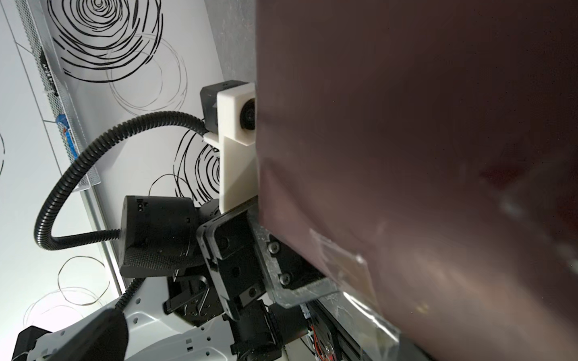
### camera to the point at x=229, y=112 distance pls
0.158 m

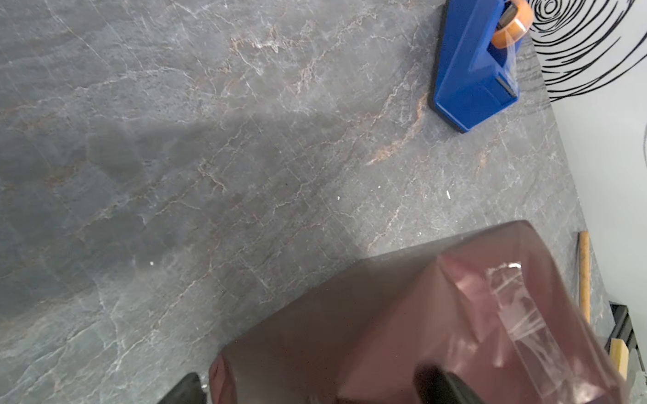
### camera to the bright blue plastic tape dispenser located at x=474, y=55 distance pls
0.306 m

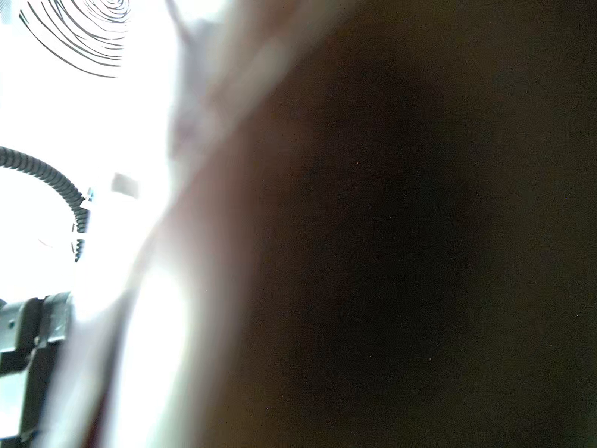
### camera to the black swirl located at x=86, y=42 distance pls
0.517 m

